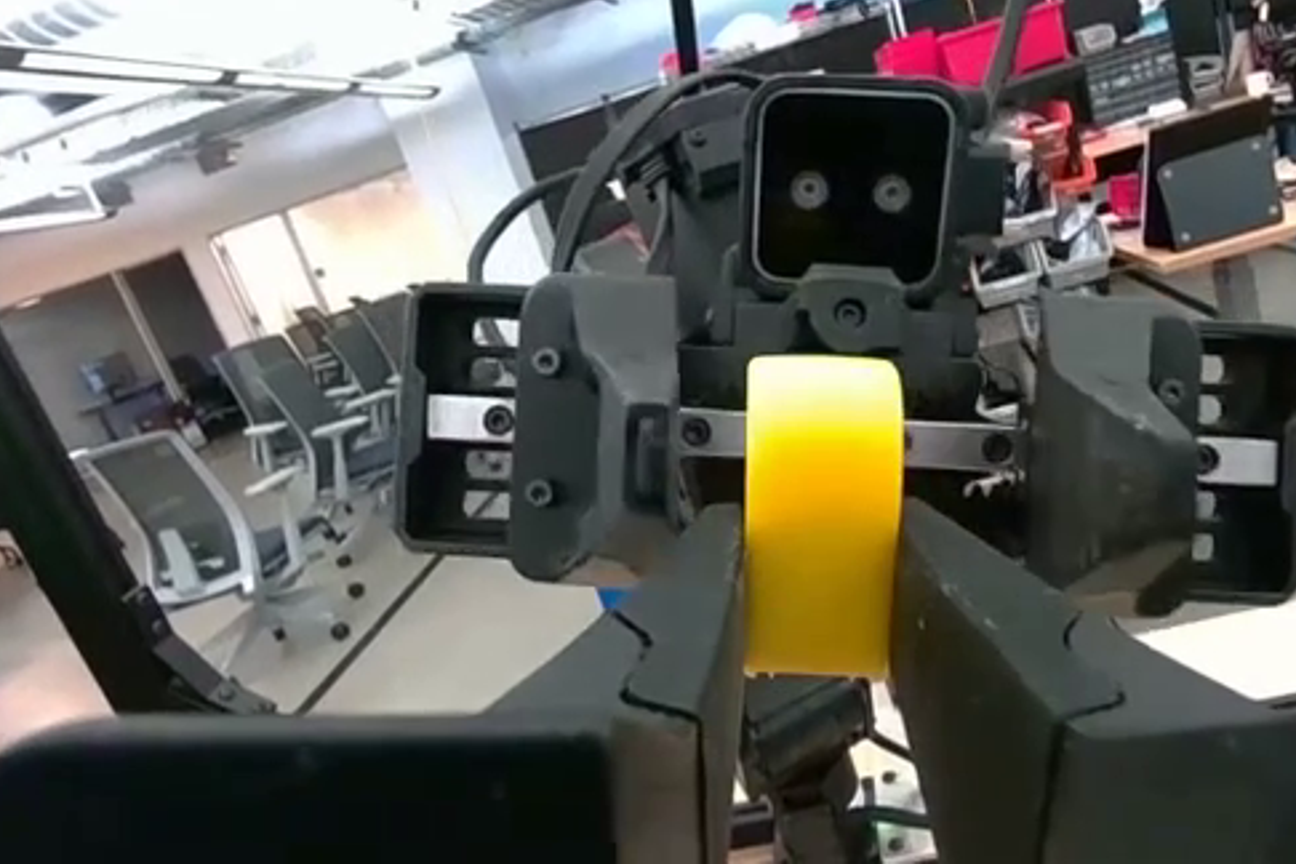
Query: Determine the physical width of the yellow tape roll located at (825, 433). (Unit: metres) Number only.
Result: 0.017
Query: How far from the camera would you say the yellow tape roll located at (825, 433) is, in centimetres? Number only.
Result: 9.4
